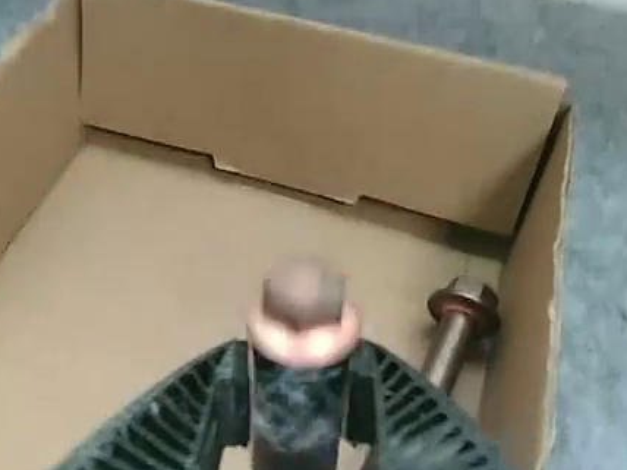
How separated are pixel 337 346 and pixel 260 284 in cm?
9.5

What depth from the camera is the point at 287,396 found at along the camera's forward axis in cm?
10.9

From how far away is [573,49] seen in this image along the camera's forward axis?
0.918 ft

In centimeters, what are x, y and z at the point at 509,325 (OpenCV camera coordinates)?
(5.2, 2.4, 17.7)

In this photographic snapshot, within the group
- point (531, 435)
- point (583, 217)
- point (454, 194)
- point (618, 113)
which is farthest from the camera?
point (618, 113)

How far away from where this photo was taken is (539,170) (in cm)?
19.8

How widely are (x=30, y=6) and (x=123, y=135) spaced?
0.307 ft

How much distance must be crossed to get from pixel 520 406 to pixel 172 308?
10.1 cm

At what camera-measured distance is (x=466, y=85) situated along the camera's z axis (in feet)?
0.61

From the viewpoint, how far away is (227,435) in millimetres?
112

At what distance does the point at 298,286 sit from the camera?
10.6 centimetres

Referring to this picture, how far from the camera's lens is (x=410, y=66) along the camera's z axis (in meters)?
0.19

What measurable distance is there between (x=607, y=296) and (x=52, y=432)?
0.543ft

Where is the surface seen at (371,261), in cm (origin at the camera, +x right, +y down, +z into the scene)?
(1.8, 0.8, 20.8)

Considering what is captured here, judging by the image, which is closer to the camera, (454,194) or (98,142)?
(454,194)

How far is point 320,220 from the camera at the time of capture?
0.707 feet

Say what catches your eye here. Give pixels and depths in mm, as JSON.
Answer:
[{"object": "open cardboard box", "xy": [309, 97], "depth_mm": 201}, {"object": "sleeved bolt", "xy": [292, 418], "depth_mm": 111}]

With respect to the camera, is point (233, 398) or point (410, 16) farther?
point (410, 16)
